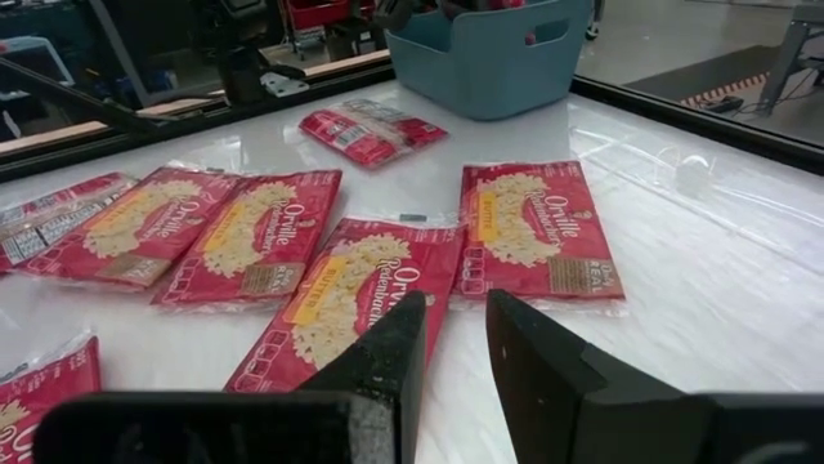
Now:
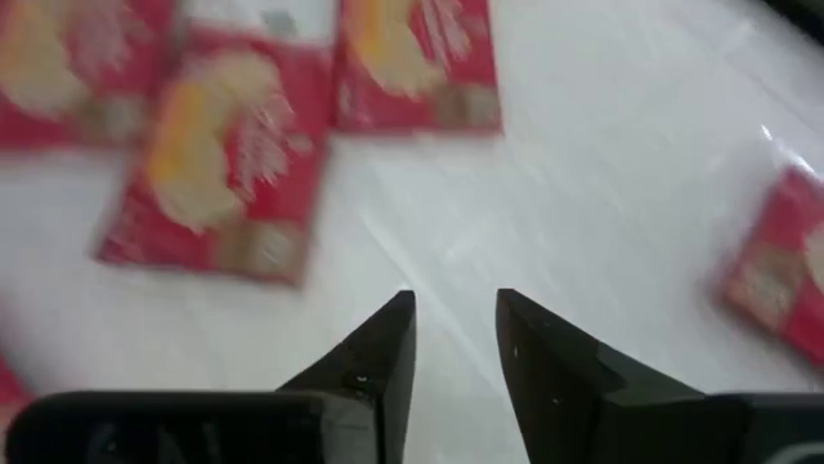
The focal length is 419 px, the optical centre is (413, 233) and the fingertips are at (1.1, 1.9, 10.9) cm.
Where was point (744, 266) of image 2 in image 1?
out of view
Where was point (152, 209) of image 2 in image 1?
[284, 345]
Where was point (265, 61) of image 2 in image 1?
[400, 240]
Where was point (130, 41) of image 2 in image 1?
[300, 229]
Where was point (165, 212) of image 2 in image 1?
[294, 349]
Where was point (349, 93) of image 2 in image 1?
[470, 265]
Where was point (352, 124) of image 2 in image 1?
[472, 288]
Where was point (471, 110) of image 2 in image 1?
[589, 278]
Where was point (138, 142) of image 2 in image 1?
[291, 296]
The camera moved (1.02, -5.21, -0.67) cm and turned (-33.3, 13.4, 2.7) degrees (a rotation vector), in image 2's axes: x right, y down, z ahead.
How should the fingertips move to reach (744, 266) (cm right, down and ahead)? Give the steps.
Match in image 1: out of view, so can't triangulate
Depth by eye: about 22.5 cm
Right of the camera: about 18.0 cm
Down from the camera: about 1.8 cm
From the fingertips = (right, down, depth) - fingertips = (18.0, 1.8, 22.5) - (1.1, 1.9, 10.9) = (16.9, -0.1, 11.6) cm
Between the fingers? no
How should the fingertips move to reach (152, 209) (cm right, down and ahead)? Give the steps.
Match in image 1: (284, 345)
Lens distortion: small
With the camera's turn undone = (284, 345) rotated by (33.3, -13.4, -2.7) degrees = (161, 101)
Parallax in y = 101 - 209 = -108 px
Pixels from centre = 101 - 233 = -132 px
Depth = (focal length * move down - pixels from centre * move ahead) / parallax = (419 * (-5.21) - (-132) * (-0.67)) / (-108) = (-2182.99 - 88.44) / (-108) = -2271.43 / (-108) = 21.0 cm
Right of the camera = (x - centre x) * depth / focal length = (152 - 413) * 21.0 / 419 = -13.1 cm
Down from the camera = (y - centre y) * depth / focal length = (209 - 233) * 21.0 / 419 = -1.2 cm
From the fingertips = (right, down, depth) - fingertips = (-13.1, -1.2, 21.0) - (1.1, 1.9, 10.9) = (-14.2, -3.1, 10.1) cm
Between the fingers? no
